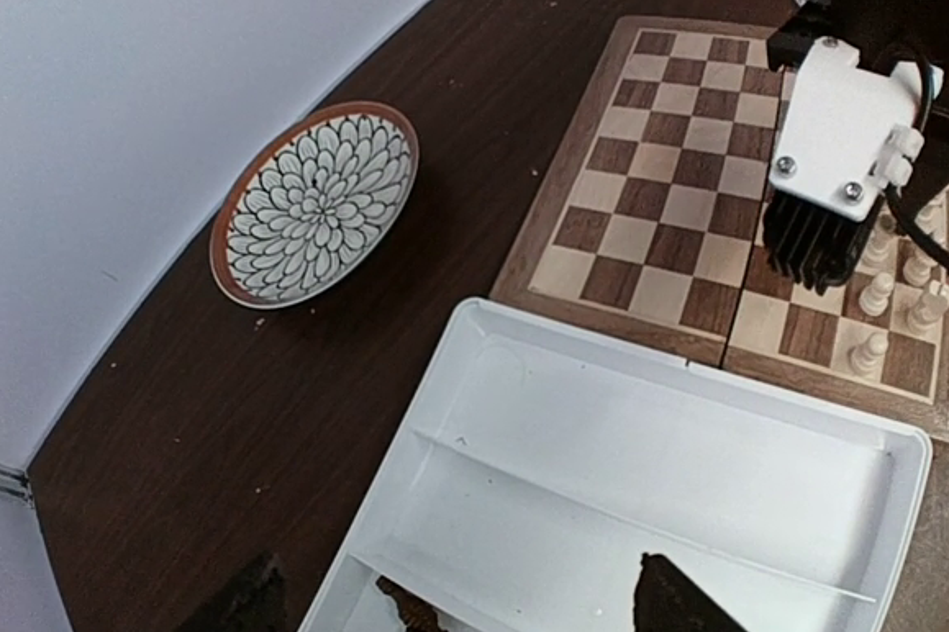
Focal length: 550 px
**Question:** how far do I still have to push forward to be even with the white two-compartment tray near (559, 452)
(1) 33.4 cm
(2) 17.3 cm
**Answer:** (2)

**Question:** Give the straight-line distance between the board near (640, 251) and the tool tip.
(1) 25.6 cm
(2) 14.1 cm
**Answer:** (1)

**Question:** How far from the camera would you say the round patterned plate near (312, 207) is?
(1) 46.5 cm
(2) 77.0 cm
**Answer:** (1)

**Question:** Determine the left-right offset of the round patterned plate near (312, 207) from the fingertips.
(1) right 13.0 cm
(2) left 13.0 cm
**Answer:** (2)

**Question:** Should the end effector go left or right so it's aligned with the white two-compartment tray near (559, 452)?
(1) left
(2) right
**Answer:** (2)

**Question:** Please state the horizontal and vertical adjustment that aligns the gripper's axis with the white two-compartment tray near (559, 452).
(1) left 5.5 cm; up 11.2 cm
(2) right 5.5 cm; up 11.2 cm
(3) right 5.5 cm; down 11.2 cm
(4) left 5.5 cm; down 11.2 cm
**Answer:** (3)

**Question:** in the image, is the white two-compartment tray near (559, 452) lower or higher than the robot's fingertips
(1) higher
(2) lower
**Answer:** (1)

